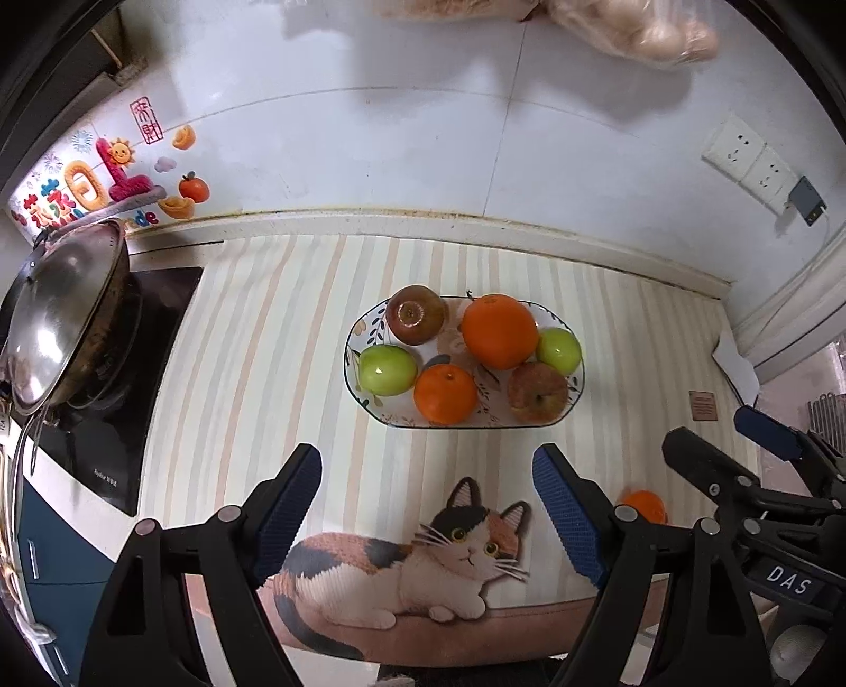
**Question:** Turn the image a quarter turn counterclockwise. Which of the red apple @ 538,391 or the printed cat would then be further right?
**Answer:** the printed cat

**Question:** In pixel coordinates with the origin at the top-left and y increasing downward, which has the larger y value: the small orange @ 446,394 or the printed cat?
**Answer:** the printed cat

